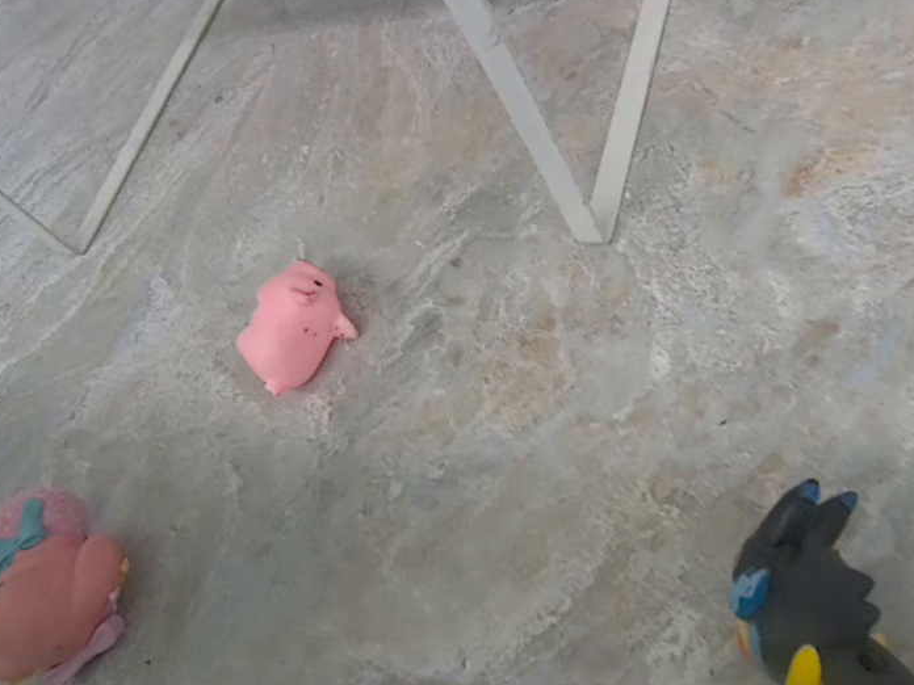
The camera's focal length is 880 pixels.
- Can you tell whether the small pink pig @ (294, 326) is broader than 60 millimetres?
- No
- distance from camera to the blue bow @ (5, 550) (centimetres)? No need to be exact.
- Looks like 32 centimetres.
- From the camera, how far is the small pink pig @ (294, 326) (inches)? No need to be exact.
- Somewhere near 13 inches.
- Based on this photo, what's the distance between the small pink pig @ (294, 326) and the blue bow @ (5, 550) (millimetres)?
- I'd say 127 millimetres.
